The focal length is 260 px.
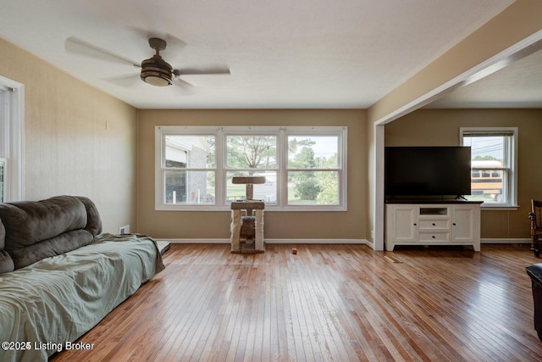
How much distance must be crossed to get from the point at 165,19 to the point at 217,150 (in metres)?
2.97

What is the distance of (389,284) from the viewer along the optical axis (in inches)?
122

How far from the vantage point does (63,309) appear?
1864 millimetres

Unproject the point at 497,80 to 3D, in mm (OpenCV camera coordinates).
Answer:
(3058, -1360, 3568)

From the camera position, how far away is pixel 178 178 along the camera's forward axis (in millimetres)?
5133

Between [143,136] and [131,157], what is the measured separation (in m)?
0.47

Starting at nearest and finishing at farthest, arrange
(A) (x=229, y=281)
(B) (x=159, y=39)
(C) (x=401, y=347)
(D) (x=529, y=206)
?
(C) (x=401, y=347) → (B) (x=159, y=39) → (A) (x=229, y=281) → (D) (x=529, y=206)

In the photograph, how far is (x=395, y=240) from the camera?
4.56m

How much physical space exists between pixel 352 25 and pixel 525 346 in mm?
2828

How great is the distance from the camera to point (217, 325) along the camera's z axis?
87.0 inches

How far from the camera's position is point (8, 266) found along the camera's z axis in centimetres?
208

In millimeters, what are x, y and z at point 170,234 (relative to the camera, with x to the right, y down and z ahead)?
(-1922, 1022, 5062)

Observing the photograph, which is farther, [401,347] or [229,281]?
[229,281]

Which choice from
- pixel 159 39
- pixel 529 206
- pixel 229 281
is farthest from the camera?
pixel 529 206

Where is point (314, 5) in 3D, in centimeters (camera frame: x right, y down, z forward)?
(33, -134, 202)

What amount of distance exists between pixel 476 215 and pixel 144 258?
205 inches

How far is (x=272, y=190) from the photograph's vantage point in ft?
16.7

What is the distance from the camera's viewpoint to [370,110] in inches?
192

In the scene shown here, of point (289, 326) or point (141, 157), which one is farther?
point (141, 157)

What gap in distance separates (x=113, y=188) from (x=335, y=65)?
12.7 ft

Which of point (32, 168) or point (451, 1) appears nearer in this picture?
point (451, 1)

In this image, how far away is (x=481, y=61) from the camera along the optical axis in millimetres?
2252

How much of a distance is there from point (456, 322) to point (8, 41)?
4854 mm
